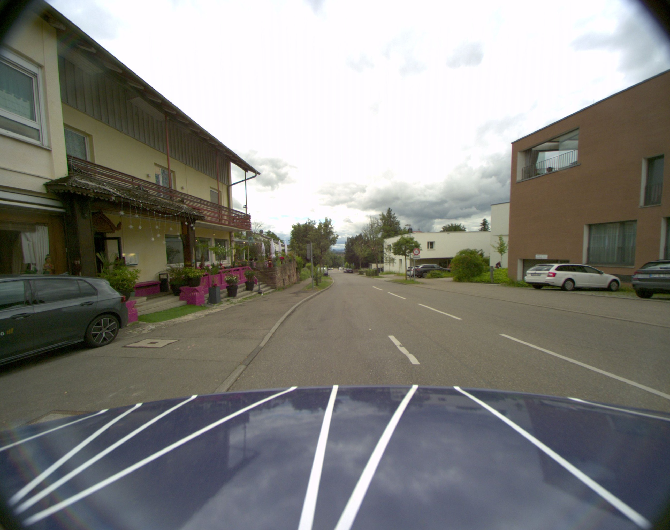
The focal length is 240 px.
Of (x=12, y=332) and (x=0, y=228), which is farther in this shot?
(x=0, y=228)

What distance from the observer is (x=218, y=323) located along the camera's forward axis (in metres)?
7.26

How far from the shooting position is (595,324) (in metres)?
7.11

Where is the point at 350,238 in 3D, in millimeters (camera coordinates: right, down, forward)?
(4507, -9221, 75165)

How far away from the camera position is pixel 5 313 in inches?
147

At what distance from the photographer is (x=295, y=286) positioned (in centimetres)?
2183

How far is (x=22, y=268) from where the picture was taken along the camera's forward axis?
5447 millimetres

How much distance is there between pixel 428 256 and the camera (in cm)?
4236

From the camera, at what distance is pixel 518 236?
63.1ft

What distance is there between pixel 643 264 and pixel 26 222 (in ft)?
81.2

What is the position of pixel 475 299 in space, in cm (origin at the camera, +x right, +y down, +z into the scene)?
(751, 171, 1269)

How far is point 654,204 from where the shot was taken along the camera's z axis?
12502mm

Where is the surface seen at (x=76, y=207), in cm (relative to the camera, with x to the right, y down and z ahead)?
(-644, -149, 582)

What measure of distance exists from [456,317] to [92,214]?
38.5 feet

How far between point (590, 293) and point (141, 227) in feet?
70.6

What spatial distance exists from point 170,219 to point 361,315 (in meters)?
7.99

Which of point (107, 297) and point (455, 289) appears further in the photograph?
point (455, 289)

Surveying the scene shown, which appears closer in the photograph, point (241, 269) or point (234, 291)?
point (234, 291)

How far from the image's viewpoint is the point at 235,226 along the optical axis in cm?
1499

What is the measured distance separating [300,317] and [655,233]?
1863cm

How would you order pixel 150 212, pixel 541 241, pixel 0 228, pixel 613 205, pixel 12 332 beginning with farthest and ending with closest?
pixel 541 241 → pixel 613 205 → pixel 150 212 → pixel 0 228 → pixel 12 332

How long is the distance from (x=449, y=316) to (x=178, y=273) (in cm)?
1063

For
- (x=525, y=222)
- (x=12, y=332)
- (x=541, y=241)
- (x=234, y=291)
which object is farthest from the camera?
(x=525, y=222)
